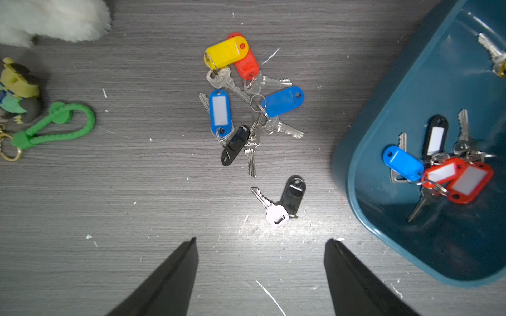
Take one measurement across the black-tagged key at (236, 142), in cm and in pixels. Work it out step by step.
True span ≈ 4.8 cm
Edges: (222, 165), (247, 127)
Apparent span = √((247 - 222)² + (165 - 127)²) = 45 px
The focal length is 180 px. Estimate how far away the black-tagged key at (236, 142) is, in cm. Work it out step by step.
Distance from the camera = focal length × true span / apparent span = 180 × 4.8 / 45 = 19.2 cm
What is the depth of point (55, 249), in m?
0.21
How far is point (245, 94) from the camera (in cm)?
19.4
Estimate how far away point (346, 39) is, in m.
0.19
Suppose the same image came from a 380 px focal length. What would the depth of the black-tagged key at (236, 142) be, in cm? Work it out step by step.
Distance from the camera = focal length × true span / apparent span = 380 × 4.8 / 45 = 40.5 cm
